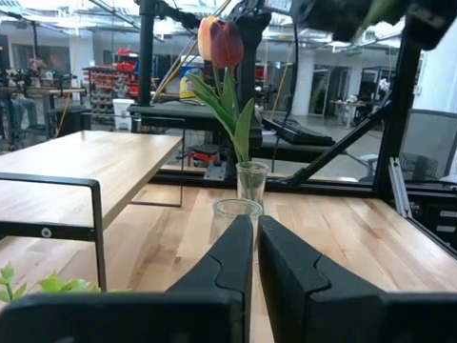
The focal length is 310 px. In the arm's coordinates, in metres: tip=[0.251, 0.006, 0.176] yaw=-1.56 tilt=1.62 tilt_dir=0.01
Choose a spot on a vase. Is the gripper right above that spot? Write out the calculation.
Vase: pixel (253, 174)
Spot straight below the gripper: below the image
Error right in the image ≈ 0.033 m
Error up in the image ≈ 0.334 m
Image right, in the arm's axes = (cos(yaw), sin(yaw)) = (cos(-1.56), sin(-1.56)) = (0.011, -1.000)
Image up, in the arm's axes = (-sin(yaw), cos(yaw)) = (1.000, 0.011)
Move = error right * image right + error up * image up = 0.033 * (0.011, -1.000) + 0.334 * (1.000, 0.011) = (0.334, -0.029) m
New position = tip + move = (0.251, 0.006) + (0.334, -0.029) = (0.585, -0.023) m
Length of the move = sqrt(0.334^2 + (-0.029)^2) = 0.335 m
Lined up (within 0.02 m)? 0.335 >= 0.02, so no
